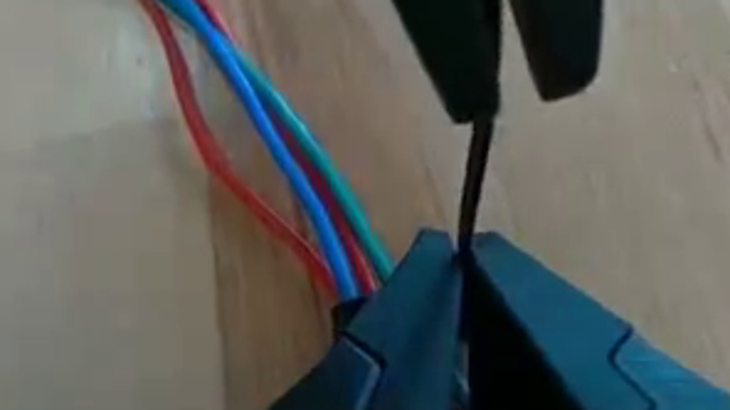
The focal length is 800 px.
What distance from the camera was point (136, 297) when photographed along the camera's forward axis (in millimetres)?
122

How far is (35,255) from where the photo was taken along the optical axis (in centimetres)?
12.7

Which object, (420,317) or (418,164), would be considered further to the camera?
(418,164)

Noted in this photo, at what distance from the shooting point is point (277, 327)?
11.7 cm

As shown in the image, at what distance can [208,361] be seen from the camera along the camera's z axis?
0.12m

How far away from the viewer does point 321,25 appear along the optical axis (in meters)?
0.14

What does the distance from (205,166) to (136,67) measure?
2.5 centimetres

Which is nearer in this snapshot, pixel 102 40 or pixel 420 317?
pixel 420 317

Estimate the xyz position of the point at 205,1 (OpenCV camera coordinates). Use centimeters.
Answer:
(-2.9, -3.7, 14.4)

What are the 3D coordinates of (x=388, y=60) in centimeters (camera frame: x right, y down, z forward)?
(0.4, -2.4, 13.5)

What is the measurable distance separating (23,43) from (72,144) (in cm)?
2.6

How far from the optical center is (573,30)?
0.256 feet

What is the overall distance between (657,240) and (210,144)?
7.1 cm

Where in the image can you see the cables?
[176, 30]

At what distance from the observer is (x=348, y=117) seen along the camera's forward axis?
13.1 cm

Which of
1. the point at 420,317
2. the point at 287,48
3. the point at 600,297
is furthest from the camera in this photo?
the point at 287,48

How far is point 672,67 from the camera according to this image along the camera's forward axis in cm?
12.7

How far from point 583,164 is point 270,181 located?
0.159 feet
